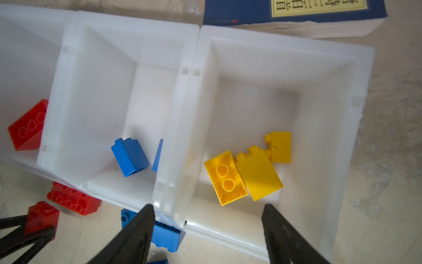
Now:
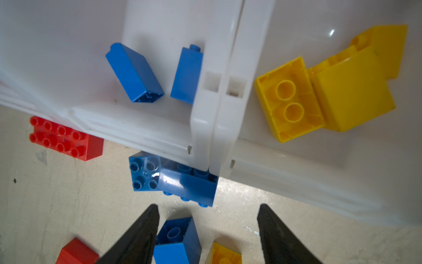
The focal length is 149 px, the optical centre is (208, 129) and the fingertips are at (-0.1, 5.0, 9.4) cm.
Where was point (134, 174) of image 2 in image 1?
[124, 224]
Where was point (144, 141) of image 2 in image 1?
[131, 204]
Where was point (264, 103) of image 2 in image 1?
[210, 178]
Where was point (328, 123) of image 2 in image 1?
[249, 194]
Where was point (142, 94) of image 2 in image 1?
[132, 172]
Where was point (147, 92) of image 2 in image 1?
[136, 170]
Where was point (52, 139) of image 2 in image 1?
[64, 196]
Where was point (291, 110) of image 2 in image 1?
[227, 183]
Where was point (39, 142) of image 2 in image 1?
[53, 199]
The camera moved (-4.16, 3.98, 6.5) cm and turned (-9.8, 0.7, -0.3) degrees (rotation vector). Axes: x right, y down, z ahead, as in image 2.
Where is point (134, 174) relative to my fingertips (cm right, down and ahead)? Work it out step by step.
Match in image 1: (124, 224)
Lens distortion: small, but non-square pixels can throw off triangulation
Depth by eye ~ 14.0 cm
Right of the camera ~ -7.0 cm
Down from the camera ~ 3.9 cm
From the fingertips = (right, down, depth) - fingertips = (-7.0, 3.9, 14.0) - (-0.1, 5.0, 9.4) = (-6.9, -1.1, 4.6) cm
Between the fingers? no
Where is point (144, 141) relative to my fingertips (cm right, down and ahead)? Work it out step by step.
Match in image 1: (131, 204)
Lens distortion: small, but non-square pixels can throw off triangulation
Depth by eye ~ 10.8 cm
Right of the camera = (x - centre x) * depth / focal length = (144 - 208) * 10.8 / 149 = -4.6 cm
Down from the camera = (y - centre y) * depth / focal length = (141 - 129) * 10.8 / 149 = 0.9 cm
From the fingertips = (right, down, depth) - fingertips = (-4.6, 0.9, 10.8) - (-0.1, 5.0, 9.4) = (-4.5, -4.1, 1.4) cm
Between the fingers? no
